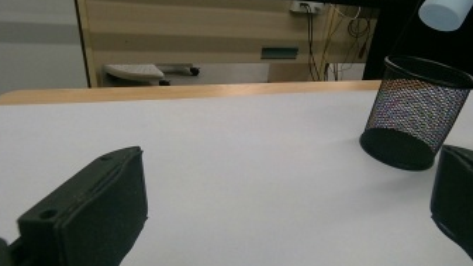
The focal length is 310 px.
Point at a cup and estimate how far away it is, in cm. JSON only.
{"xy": [425, 87], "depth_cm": 27.7}
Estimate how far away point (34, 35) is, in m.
1.086
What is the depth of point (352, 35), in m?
1.639
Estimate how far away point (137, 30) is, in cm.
126.9
